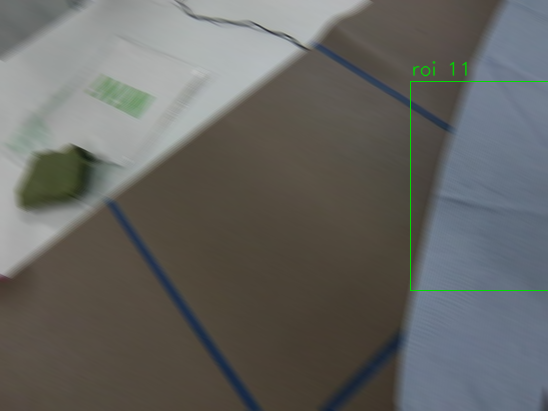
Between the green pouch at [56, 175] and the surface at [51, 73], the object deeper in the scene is the surface at [51, 73].
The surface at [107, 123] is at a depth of 79.9 centimeters.
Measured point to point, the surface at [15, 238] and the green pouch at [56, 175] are 12.8 centimeters apart.
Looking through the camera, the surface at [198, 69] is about 82.5 centimeters away.
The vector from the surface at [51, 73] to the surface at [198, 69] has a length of 36.7 centimeters.
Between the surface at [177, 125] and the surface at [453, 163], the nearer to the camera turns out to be the surface at [453, 163].
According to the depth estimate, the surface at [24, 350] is 48.9 centimeters from the camera.
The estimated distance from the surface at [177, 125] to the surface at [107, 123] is 15.5 centimeters.
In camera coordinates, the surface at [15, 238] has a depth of 69.9 centimeters.
